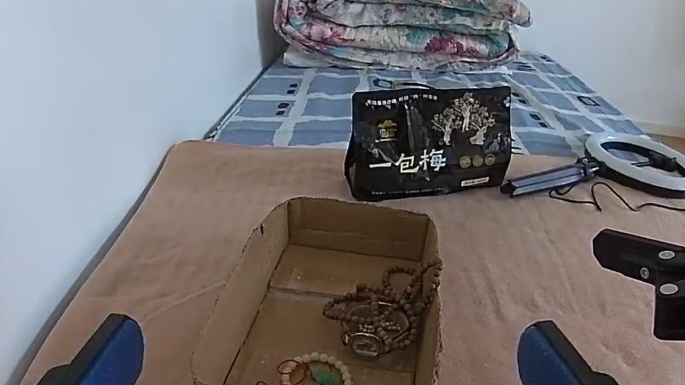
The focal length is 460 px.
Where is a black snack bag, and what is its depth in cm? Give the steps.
Pixel: (417, 140)
Edge pixels: (427, 88), (429, 194)
Span in pixels = sqrt((429 - 427)**2 + (194 - 88)**2) = 106 px
Actual span ~ 14.9 cm
Distance = focal length * actual span / span in pixels = 460 * 14.9 / 106 = 64.7 cm
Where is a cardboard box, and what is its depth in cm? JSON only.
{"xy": [309, 250], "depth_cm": 51.7}
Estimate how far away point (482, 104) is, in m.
0.61
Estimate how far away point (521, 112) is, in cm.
100.2
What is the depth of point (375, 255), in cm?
51.0
